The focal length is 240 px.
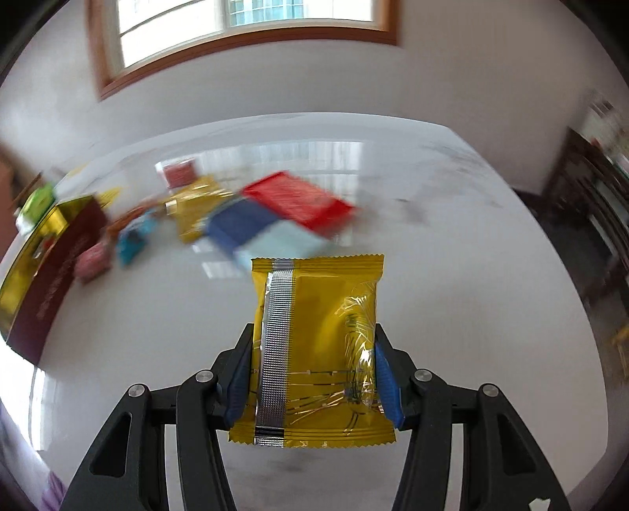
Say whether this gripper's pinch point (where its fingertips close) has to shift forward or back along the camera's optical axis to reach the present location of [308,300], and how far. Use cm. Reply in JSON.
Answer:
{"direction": "back", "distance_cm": 3.1}

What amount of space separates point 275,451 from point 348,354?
7.5 centimetres

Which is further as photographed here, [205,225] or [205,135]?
[205,135]

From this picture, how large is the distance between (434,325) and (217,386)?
14.1cm

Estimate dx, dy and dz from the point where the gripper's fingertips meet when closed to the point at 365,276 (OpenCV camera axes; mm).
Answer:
(22, -32, -26)

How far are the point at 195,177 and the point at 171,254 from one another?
0.133 metres

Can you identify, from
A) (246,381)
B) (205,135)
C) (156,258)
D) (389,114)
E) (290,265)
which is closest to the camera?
(246,381)

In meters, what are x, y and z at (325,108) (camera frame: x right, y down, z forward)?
(0.053, -0.704, 0.914)

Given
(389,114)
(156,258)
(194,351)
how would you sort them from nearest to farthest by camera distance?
(194,351)
(156,258)
(389,114)

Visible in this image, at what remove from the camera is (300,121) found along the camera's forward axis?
41.9cm

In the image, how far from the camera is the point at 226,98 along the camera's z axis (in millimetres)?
836

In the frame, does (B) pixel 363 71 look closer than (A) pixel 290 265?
No

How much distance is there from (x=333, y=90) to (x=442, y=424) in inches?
44.71

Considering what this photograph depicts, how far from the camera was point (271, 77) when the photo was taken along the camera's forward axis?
0.786m

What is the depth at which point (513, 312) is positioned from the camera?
14.8 centimetres

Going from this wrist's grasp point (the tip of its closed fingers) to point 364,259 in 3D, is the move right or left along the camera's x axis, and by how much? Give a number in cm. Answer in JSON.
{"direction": "right", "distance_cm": 2.2}

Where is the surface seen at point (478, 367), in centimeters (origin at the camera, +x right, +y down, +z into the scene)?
(11.2, 6.9, 12.5)

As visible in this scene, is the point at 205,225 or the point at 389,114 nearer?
the point at 205,225

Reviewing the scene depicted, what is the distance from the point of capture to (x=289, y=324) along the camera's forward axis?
0.307 ft

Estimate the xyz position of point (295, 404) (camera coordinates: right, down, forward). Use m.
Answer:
(-0.007, 0.051, 0.079)

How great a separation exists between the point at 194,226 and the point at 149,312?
92 mm

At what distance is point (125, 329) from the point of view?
144mm

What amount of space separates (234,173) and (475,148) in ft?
4.407

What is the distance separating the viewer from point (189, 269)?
7.25 inches

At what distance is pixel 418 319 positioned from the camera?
0.499ft

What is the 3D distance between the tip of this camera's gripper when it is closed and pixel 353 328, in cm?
4.1

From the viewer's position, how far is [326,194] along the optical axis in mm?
224
